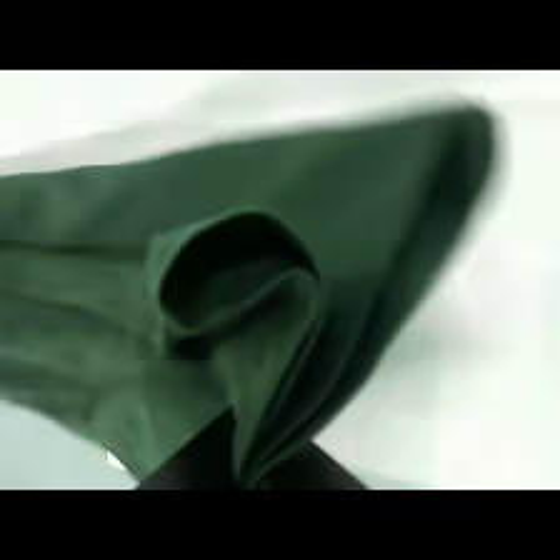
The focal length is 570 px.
Input: From this vantage point, how far off is the surface at x=546, y=301? Use a full sentence.
Output: The range from the camera to the surface at x=546, y=301 is 23.3 cm.
Input: hey which is further back, the surface at x=531, y=226 or the surface at x=366, y=421
Use a full sentence.
Output: Comparing the surface at x=366, y=421 and the surface at x=531, y=226, the more distant object is the surface at x=366, y=421.
Input: Quick one: depth of the surface at x=451, y=421? Use a full sentence.
Output: From where the picture was taken, the surface at x=451, y=421 is about 27.4 cm away.
Input: From this vantage point, how far off is the surface at x=521, y=308? Tell me briefly.
Output: The surface at x=521, y=308 sits 23.9 cm from the camera.
Input: The surface at x=291, y=93 vs the surface at x=66, y=126: is the first one farther from the camera? (Y/N)
Output: N
